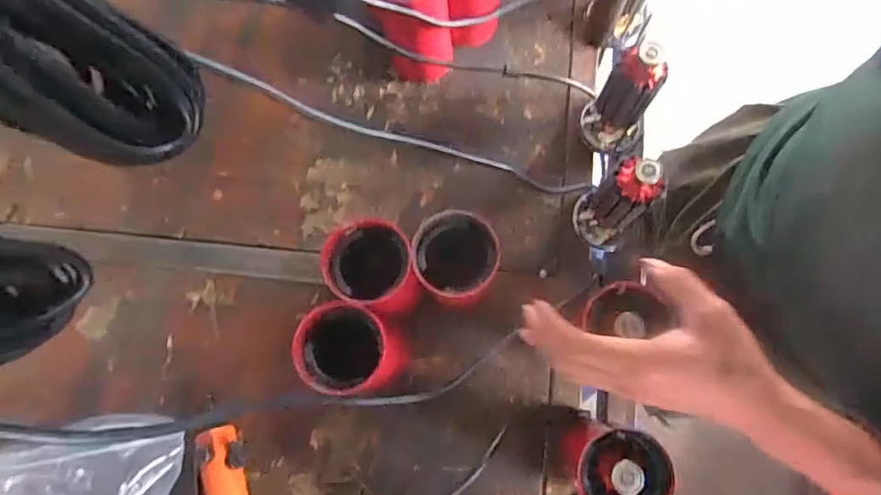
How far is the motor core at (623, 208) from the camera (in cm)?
55.8
